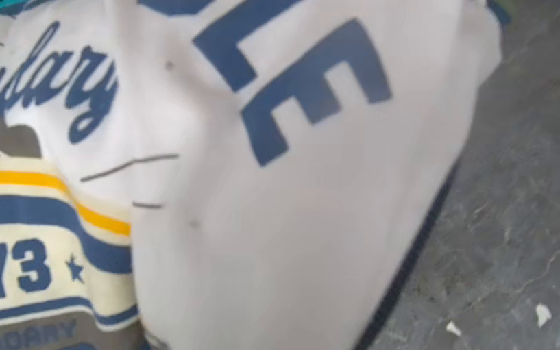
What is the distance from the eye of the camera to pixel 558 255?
27.1 centimetres

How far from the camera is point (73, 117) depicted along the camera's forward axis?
105 millimetres

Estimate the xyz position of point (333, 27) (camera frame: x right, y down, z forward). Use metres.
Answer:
(0.009, -0.024, 0.081)

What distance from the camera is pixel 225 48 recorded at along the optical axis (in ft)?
0.278

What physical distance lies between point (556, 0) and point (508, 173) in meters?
0.110

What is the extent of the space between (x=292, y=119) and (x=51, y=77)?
0.235 ft

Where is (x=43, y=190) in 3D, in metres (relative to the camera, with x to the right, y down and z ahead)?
(-0.062, 0.004, 0.118)

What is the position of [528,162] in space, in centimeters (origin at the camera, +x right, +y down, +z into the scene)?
(14.7, -0.7, 28.4)

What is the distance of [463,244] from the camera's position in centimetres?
28.2

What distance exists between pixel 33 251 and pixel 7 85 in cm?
4.5

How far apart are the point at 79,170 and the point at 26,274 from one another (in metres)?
0.039

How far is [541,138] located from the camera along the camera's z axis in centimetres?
28.5

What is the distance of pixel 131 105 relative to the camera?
88mm

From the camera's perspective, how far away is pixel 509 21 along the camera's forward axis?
0.302 meters

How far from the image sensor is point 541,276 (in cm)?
27.0

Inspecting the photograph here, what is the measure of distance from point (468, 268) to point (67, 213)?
235 millimetres

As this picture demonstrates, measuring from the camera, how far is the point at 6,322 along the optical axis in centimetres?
12.3

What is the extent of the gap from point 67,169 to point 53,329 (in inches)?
1.66
